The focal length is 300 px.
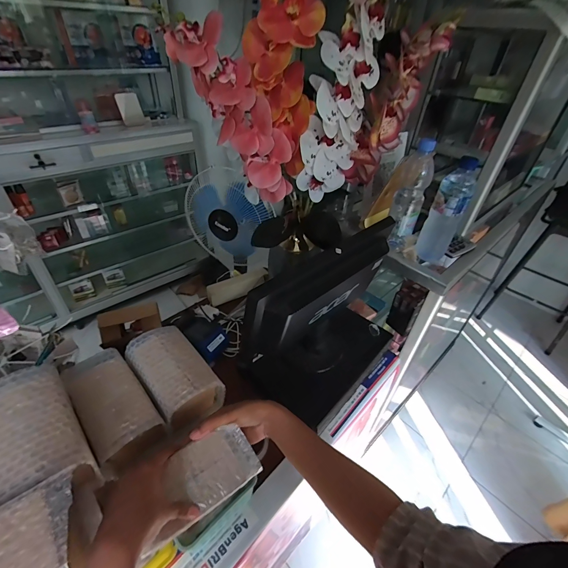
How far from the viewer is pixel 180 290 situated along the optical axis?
1990mm

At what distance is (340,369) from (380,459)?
0.875 m

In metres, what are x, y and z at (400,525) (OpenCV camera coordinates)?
(0.133, 0.278, 0.350)

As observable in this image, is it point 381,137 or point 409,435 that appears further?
point 409,435

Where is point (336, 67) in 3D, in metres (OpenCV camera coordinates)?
(0.079, -0.329, 0.463)

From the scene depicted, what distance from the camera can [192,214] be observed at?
1.282 metres

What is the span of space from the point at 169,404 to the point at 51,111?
180.9 cm

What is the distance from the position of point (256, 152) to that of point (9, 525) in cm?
58.4

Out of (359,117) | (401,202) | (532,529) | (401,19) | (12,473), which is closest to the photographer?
(12,473)

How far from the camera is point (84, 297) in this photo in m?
1.695

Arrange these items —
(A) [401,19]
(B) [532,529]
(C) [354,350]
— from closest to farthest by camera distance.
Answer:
(C) [354,350] → (B) [532,529] → (A) [401,19]

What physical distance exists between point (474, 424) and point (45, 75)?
2643 mm

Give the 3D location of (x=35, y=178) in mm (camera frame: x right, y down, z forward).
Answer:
(-1060, -449, 1301)

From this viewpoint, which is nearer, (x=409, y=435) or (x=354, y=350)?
(x=354, y=350)

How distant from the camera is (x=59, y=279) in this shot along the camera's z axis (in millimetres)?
1639

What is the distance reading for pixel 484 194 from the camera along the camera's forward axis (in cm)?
76.1

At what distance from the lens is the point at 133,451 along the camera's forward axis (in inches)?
17.70

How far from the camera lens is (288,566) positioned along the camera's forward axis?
3.491 ft

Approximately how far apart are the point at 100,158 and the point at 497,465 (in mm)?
2257

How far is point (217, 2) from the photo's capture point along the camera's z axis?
5.232 feet

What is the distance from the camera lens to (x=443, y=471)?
1300 millimetres

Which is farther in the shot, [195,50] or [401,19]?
[401,19]

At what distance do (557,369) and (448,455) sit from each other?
854 mm
